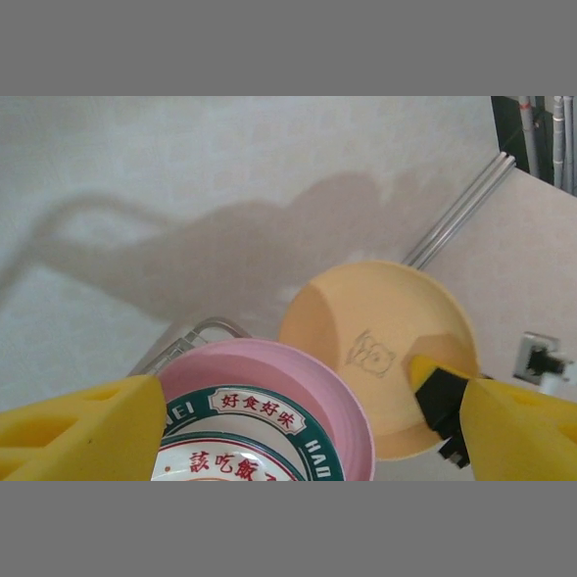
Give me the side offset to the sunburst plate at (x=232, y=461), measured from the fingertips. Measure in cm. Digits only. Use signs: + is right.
-5.5
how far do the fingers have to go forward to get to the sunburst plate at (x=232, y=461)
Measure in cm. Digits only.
9.4
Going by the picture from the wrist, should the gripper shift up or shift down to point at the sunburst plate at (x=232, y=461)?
down
